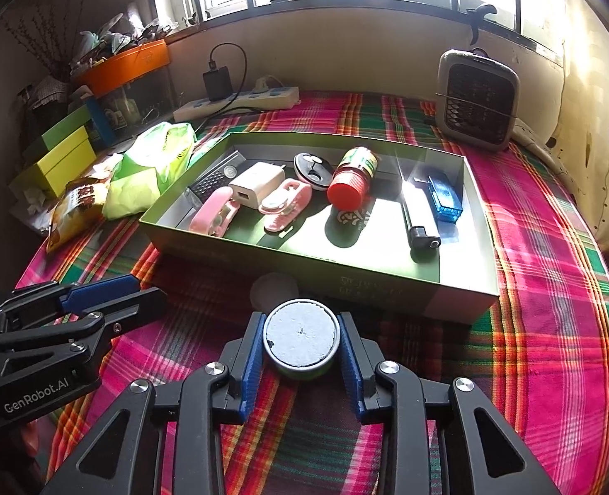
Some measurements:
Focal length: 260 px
Looking through the camera, the red-capped bottle at pixel column 352, row 178 is about 180mm away.
Looking at the pink stapler at pixel column 213, row 214 and the point at column 372, row 332, the camera sits closer to the point at column 372, row 332.
Between the white charger block at pixel column 255, row 185 and the shallow green cardboard box at pixel column 342, row 280, the one lying at greater depth is the white charger block.
Looking through the camera, the pale grey lid at pixel column 301, row 339 is about 104mm away.
